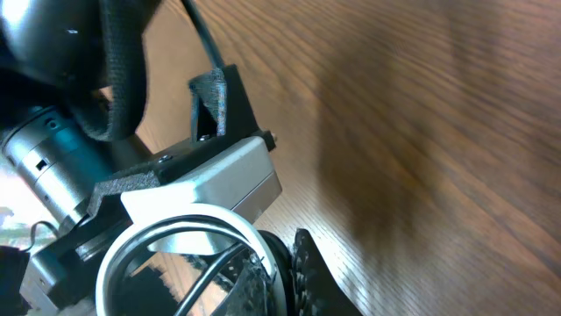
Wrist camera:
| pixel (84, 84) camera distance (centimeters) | 13.0 |
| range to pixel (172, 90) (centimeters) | 44.6 |
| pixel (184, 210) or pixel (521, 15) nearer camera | pixel (184, 210) |
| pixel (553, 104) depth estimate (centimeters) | 18.7 |
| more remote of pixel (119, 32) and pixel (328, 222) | pixel (328, 222) |
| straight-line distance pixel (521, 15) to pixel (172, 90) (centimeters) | 41.9 |
